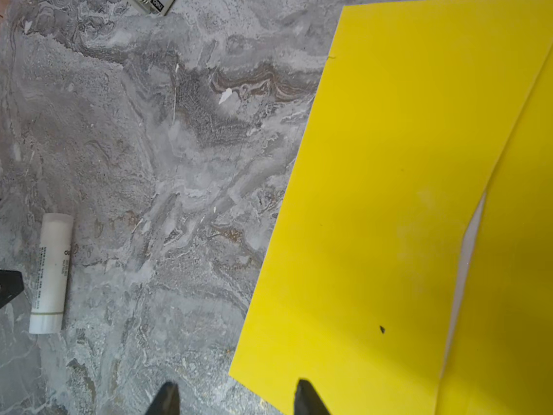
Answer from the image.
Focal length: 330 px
1. If a left-to-right scan line sweeps across the photo, does it pass the gripper before or after the envelope?
(A) before
(B) after
A
2. Suppose the lens faces north horizontally: is the envelope more to the east or west of the image centre?
(A) west
(B) east
B
